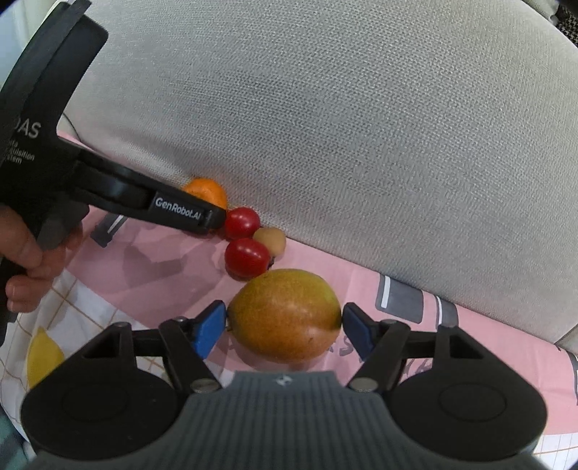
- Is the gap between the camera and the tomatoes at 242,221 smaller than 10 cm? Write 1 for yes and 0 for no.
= 0
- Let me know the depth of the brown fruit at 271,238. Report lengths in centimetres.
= 22.5
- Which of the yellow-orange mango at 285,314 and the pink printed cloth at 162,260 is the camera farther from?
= pink printed cloth
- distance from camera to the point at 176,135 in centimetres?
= 23.3
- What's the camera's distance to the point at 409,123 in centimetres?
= 16.5
